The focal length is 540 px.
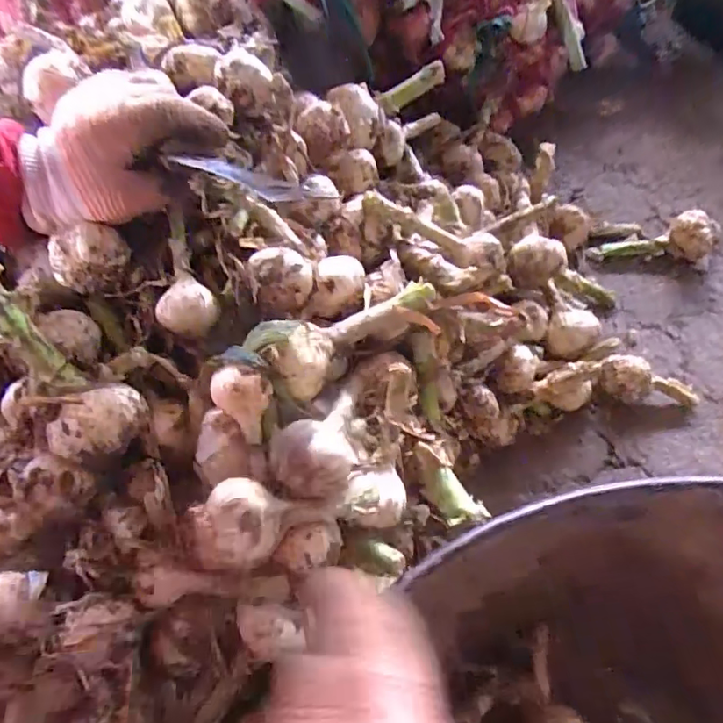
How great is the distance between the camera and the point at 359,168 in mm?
517

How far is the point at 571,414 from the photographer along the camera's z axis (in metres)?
0.613

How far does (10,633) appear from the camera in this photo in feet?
1.138

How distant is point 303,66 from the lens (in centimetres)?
72.9

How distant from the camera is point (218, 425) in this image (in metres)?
0.345

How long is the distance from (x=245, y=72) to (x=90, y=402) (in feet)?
0.897

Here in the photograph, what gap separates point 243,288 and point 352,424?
120mm

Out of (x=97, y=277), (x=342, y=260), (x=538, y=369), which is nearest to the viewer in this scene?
(x=97, y=277)

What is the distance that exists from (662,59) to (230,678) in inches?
43.31

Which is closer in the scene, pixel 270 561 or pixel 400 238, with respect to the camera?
pixel 270 561

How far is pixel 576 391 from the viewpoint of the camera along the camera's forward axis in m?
0.573

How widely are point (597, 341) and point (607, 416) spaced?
0.102m

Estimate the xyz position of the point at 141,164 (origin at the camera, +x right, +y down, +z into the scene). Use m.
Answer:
(-0.145, -0.129, 0.361)

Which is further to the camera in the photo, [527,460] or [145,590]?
[527,460]

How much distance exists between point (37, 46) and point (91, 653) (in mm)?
441

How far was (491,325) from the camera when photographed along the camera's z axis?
421 mm

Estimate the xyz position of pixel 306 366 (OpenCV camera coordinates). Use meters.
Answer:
(-0.036, 0.004, 0.352)

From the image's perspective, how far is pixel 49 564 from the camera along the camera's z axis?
0.389 m

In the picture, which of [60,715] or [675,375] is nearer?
[60,715]

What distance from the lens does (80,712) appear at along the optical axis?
389 mm

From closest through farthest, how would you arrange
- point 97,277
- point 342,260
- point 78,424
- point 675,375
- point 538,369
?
point 78,424, point 97,277, point 342,260, point 538,369, point 675,375

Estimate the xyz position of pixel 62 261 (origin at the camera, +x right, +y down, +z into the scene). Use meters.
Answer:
(-0.198, -0.065, 0.360)

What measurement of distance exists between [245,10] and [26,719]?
60.6 cm
